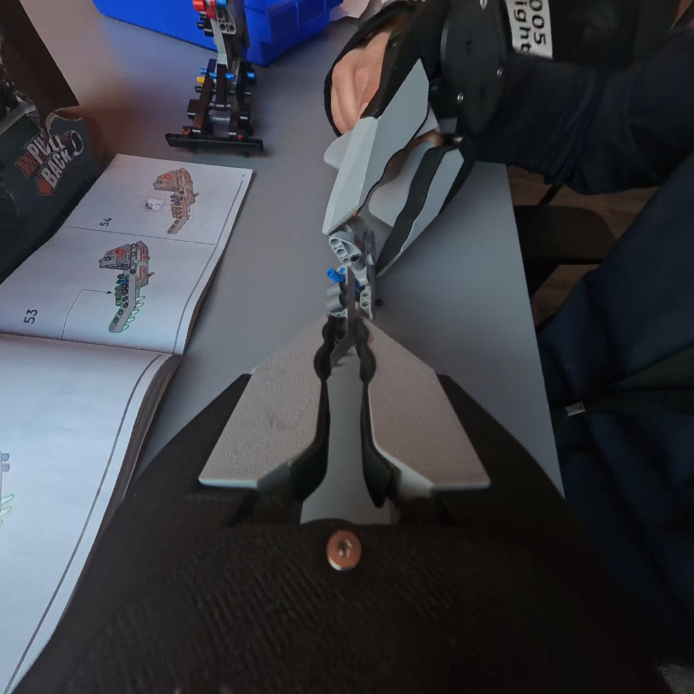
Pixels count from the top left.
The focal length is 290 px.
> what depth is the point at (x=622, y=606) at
The depth is 22.9 centimeters.
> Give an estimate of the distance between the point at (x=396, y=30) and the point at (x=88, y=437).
Around 26.3 centimeters, point to point.
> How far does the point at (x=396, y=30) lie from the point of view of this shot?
The depth is 15.2 centimeters.
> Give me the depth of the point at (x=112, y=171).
That's 26.0 centimeters.
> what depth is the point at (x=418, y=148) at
I'd say 21.7 centimeters.
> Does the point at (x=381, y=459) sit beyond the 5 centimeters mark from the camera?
Yes
